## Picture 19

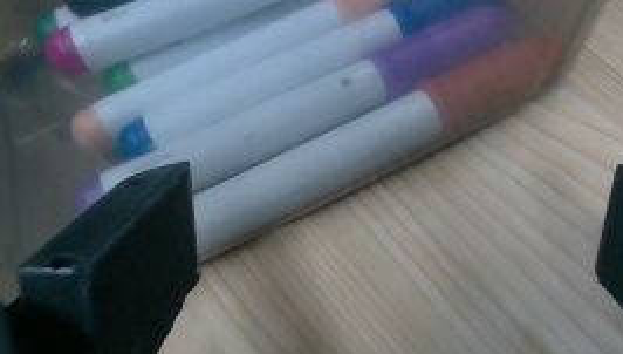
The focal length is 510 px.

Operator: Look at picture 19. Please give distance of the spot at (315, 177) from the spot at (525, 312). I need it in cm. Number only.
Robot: 6.3
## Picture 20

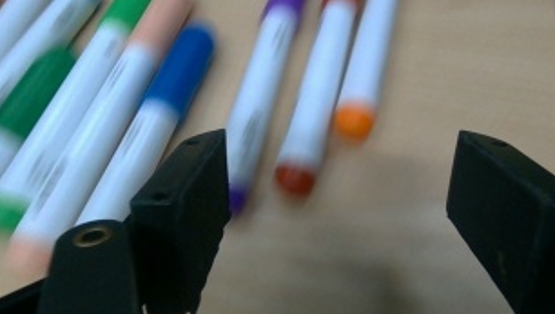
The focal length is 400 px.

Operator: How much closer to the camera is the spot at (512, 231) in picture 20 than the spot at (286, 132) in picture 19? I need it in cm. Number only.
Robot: 6.9
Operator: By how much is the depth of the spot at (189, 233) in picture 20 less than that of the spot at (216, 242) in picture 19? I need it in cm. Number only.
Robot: 6.3
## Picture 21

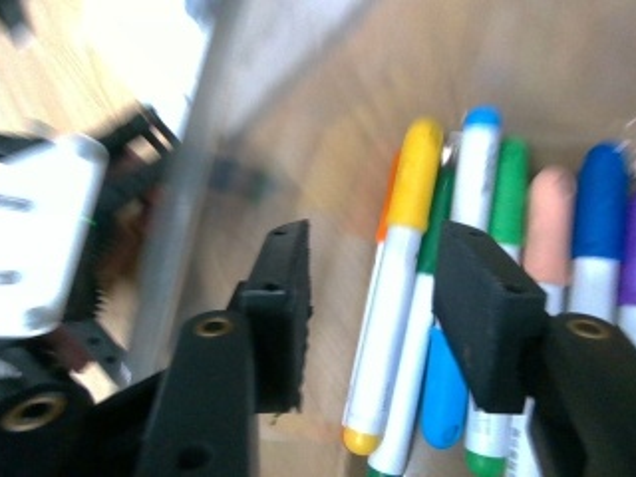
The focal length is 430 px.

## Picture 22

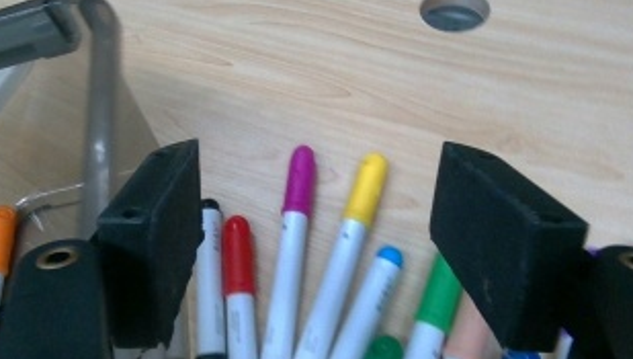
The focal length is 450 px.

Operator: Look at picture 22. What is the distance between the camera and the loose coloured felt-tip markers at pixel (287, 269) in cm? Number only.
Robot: 24.0
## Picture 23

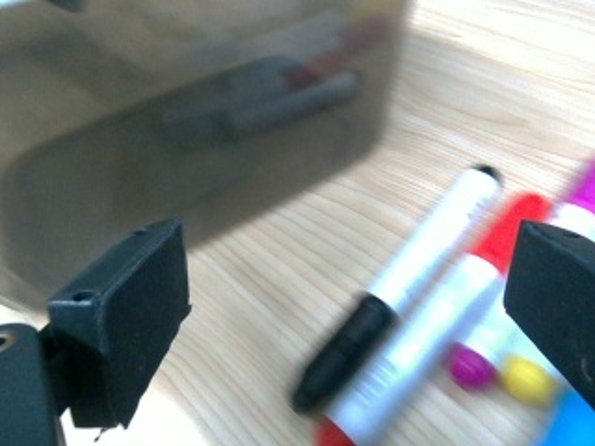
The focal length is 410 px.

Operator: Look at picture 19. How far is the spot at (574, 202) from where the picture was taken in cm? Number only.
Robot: 13.5
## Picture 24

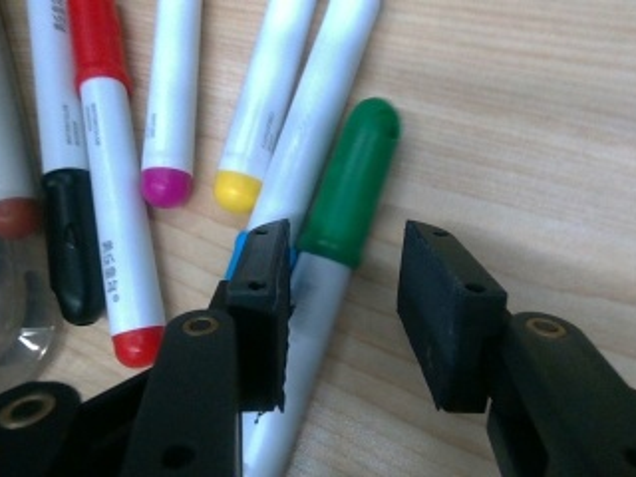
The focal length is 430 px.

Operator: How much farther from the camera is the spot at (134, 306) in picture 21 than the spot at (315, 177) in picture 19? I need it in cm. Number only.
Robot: 12.0
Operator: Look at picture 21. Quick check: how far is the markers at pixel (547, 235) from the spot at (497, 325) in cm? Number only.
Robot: 10.5
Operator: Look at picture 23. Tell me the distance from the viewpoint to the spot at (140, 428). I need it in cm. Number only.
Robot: 14.2
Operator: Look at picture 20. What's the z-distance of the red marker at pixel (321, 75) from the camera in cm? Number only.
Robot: 15.5
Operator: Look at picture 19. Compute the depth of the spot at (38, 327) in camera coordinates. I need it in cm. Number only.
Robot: 6.5
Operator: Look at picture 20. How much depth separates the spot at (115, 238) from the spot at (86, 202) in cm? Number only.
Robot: 7.0
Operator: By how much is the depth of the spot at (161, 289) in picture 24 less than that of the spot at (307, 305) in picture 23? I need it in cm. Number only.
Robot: 3.1
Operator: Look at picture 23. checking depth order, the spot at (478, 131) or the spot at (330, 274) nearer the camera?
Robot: spot at (330, 274)
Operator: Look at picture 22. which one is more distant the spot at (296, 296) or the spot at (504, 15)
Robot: spot at (504, 15)
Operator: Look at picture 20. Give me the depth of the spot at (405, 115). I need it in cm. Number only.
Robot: 15.6
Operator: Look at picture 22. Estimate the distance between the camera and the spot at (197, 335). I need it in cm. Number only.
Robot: 22.8
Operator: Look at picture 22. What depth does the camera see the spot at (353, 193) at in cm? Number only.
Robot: 25.9
